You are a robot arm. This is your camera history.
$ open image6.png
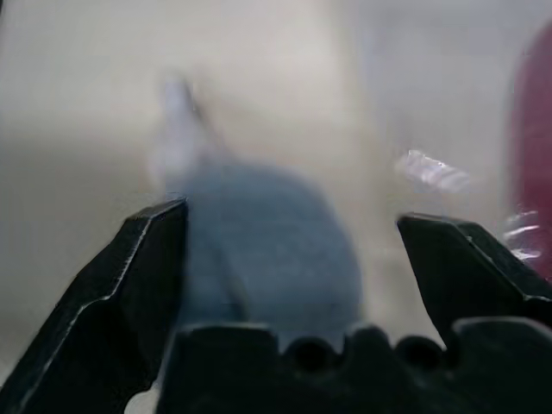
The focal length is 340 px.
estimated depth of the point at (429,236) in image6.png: 8 cm.
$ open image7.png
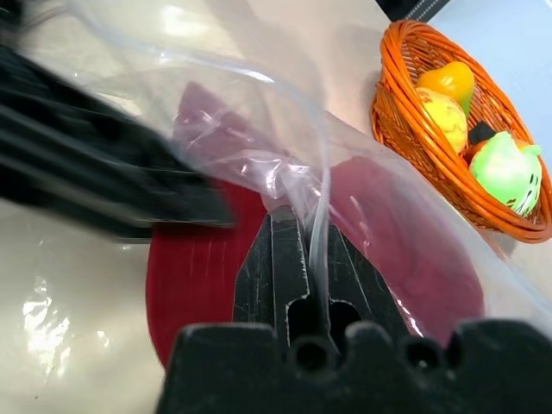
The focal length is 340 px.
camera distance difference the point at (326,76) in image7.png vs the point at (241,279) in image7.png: 30 cm.
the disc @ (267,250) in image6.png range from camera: 9 cm.
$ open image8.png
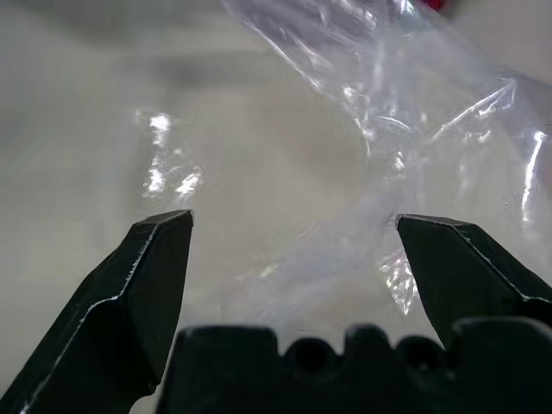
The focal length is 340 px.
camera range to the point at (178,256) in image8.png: 9 cm.
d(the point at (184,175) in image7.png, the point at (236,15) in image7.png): 29 cm.
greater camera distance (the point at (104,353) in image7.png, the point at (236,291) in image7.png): The point at (104,353) in image7.png.
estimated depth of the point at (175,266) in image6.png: 8 cm.
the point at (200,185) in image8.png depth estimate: 20 cm.
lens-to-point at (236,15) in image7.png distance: 34 cm.
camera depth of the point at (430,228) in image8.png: 8 cm.
